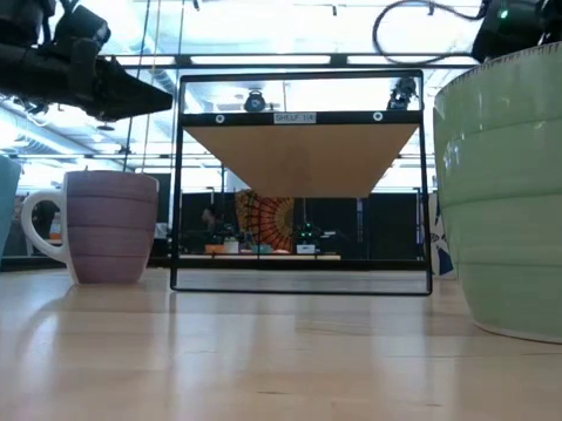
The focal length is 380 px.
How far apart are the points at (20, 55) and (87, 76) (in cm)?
10.6
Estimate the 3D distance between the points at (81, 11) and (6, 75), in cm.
10.8
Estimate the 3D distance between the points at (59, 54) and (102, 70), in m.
0.064
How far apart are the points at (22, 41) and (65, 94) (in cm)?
8.4
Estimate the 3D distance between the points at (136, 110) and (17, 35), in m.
0.143
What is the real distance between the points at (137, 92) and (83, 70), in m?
0.077
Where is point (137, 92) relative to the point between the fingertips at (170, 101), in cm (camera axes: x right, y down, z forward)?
-2.5, 0.1, -4.1
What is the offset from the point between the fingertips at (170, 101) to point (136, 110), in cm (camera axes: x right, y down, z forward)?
-4.7, 1.0, 0.7
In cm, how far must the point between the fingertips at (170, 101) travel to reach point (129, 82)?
5.6
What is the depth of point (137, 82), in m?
0.447
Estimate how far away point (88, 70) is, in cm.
37.6
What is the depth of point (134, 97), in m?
0.446
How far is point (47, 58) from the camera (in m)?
0.423
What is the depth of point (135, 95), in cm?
44.8
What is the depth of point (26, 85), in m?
0.421
